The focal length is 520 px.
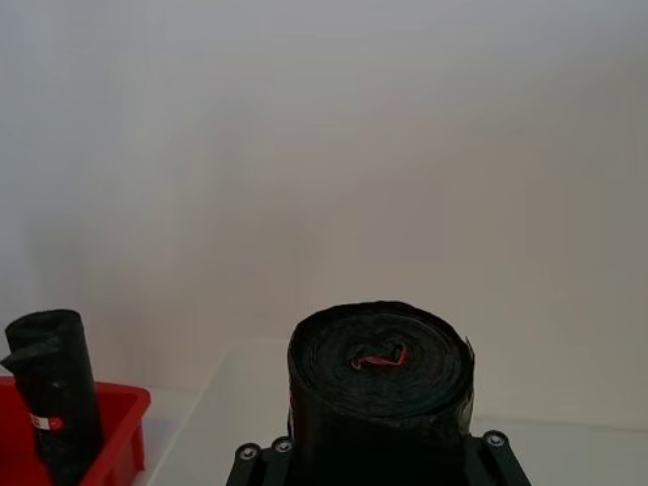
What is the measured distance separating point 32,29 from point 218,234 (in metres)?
0.227

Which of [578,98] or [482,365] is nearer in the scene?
[578,98]

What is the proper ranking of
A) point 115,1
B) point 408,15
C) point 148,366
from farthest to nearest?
point 148,366
point 115,1
point 408,15

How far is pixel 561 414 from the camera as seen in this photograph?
1.713ft

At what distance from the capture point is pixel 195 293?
20.53 inches

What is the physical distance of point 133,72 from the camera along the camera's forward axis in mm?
439

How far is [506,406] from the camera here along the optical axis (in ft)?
1.734

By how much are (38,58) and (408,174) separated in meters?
0.328

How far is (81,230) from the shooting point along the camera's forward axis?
1.667ft

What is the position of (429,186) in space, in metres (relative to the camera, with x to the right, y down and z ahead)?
(0.092, -0.049, 0.443)

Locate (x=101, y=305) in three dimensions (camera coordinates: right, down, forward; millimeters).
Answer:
(-228, 64, 542)

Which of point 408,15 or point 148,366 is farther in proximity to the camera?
point 148,366

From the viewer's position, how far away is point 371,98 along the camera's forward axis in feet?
1.375

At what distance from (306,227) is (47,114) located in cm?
24.8

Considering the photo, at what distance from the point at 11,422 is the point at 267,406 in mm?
221

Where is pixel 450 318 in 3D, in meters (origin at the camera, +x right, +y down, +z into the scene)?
(0.123, 0.073, 0.495)

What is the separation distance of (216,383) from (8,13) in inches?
13.61

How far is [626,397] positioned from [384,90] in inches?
15.53

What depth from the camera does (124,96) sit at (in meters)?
0.448

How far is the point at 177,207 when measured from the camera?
485 mm

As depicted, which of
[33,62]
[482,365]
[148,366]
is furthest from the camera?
[148,366]

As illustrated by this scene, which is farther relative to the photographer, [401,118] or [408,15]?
[401,118]

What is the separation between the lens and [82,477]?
15.75 inches
